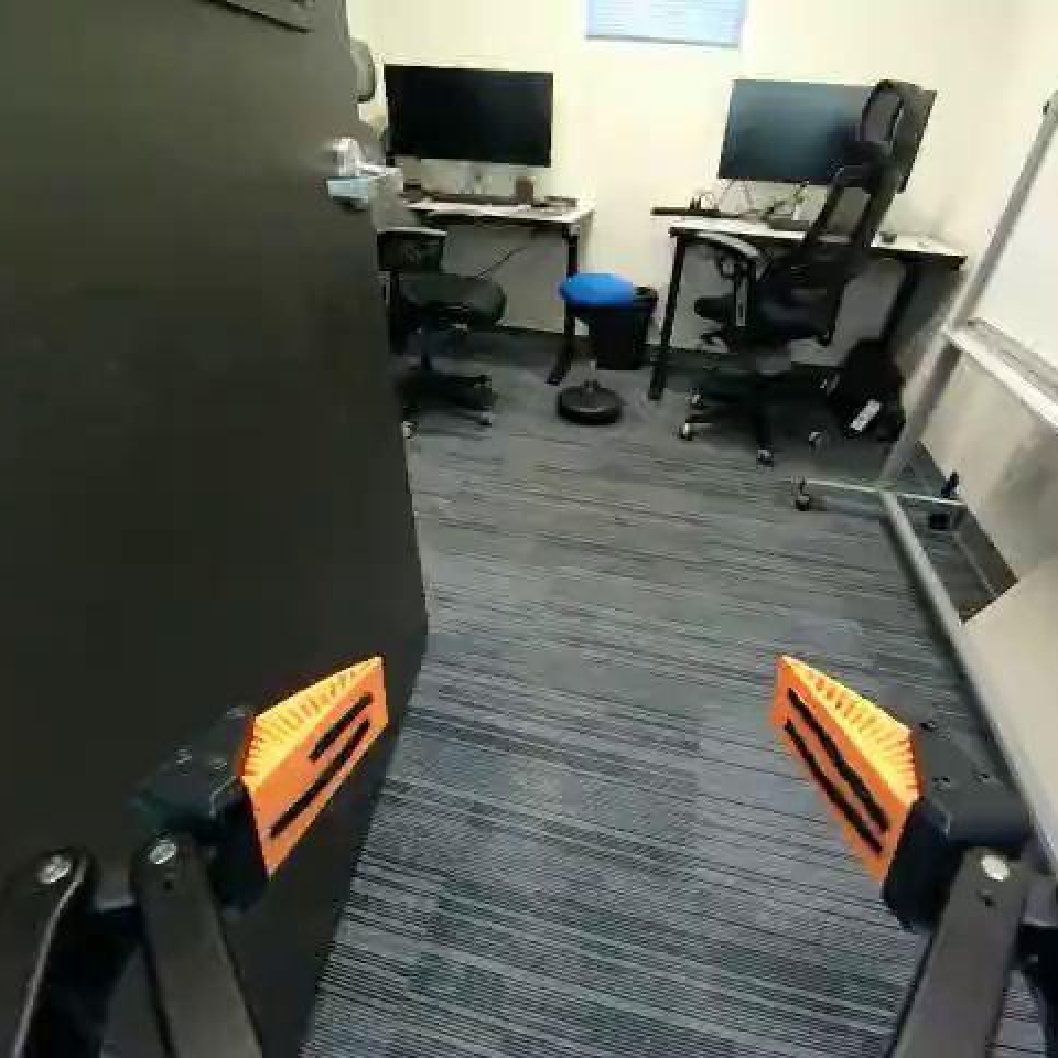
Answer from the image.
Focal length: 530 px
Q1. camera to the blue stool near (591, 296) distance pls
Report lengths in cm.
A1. Close to 210.3 centimeters.

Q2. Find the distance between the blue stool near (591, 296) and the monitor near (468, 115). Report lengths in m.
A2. Roughly 1.262 meters in a straight line.

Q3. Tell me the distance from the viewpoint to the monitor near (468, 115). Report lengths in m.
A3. It's 2.488 meters away.

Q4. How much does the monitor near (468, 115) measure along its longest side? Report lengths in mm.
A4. close to 800 millimeters

